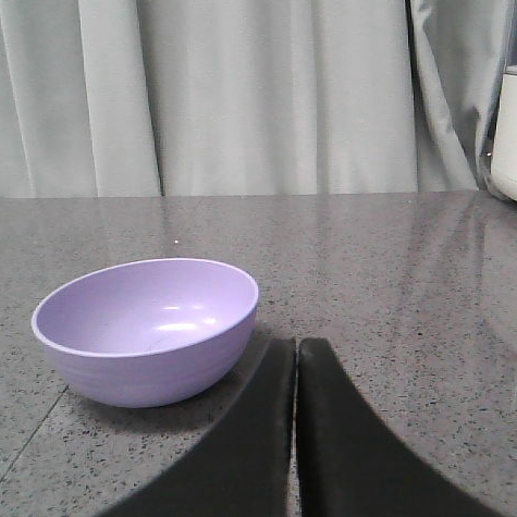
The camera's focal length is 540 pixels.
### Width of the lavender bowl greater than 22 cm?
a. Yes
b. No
b

